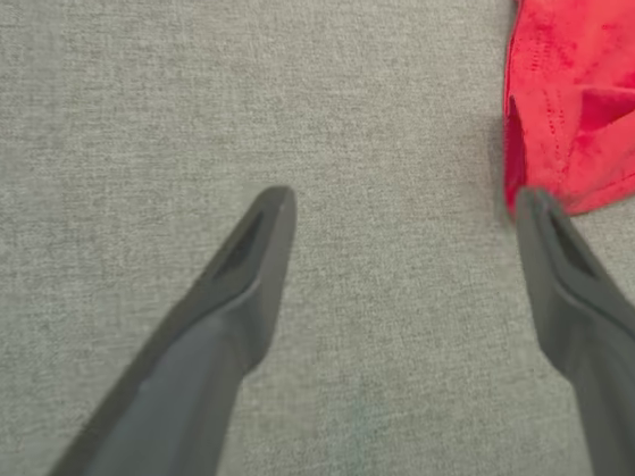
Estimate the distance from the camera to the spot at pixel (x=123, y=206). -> about 17.8 centimeters
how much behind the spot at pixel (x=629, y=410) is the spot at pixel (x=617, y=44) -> about 17.3 centimeters
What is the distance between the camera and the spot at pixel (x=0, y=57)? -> about 18.6 centimeters
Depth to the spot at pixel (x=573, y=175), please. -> about 19.1 centimeters
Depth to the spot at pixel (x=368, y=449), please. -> about 17.6 centimeters
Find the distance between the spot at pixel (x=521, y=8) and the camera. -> about 23.1 centimeters
